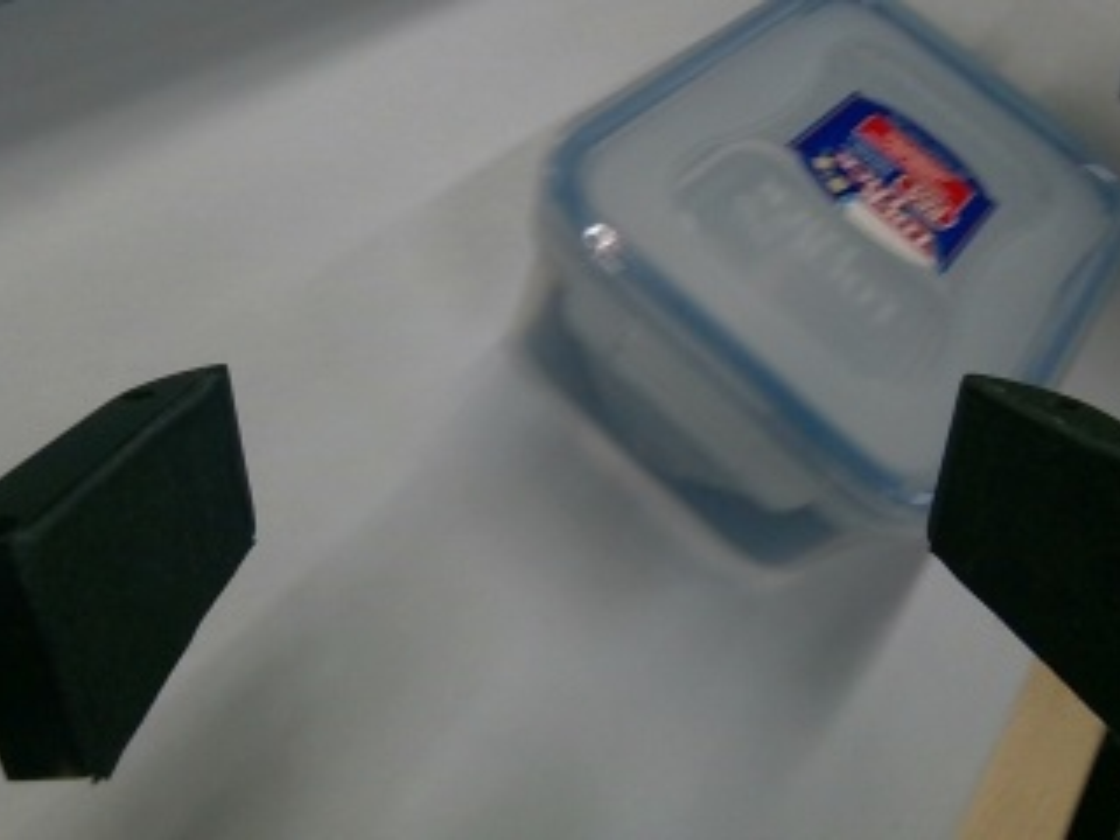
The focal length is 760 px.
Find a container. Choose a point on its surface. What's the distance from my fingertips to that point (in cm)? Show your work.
Where the fingertips would meet: pixel (607, 434), depth: about 11.2 cm
Container: pixel (841, 236), depth: about 13.9 cm
Ahead = object depth - fingertip depth = 13.9 - 11.2 = 2.7 cm
Right of the fingertips: about 4.5 cm
Down from the fingertips: about -3.6 cm
Total distance = sqrt(ahead^2 + right^2 + down^2) = sqrt(2.7^2 + 4.5^2 + (-3.6)^2) = 6.4 cm
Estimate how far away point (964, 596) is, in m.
0.170
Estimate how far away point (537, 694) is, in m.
0.135
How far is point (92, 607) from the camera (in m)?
0.067
